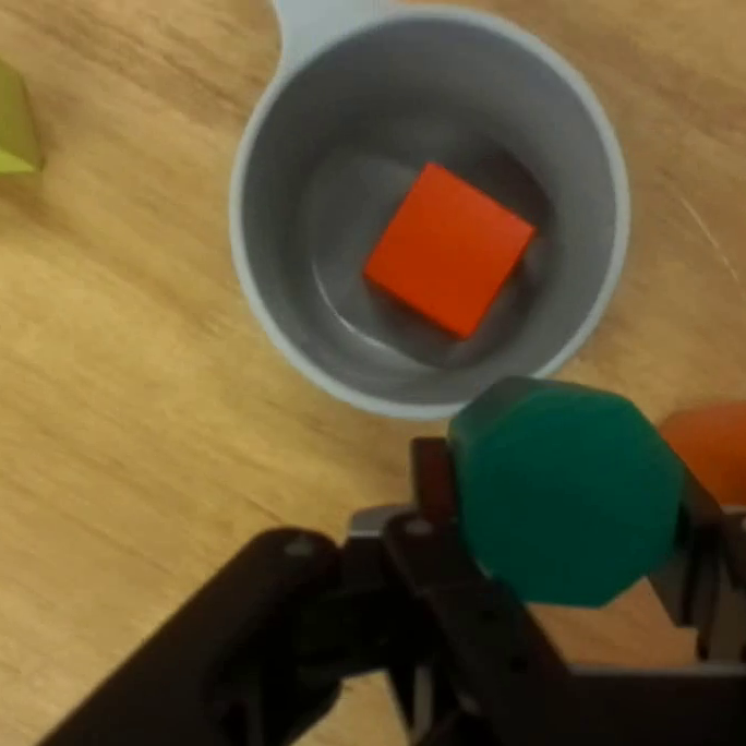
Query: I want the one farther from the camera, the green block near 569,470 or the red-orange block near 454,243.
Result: The farther one is the red-orange block.
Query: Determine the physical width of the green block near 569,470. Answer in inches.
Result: 1.5 in or so.
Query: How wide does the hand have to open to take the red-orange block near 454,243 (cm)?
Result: Approximately 3.1 cm.
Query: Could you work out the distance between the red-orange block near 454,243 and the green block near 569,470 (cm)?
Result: It's about 8.0 cm.
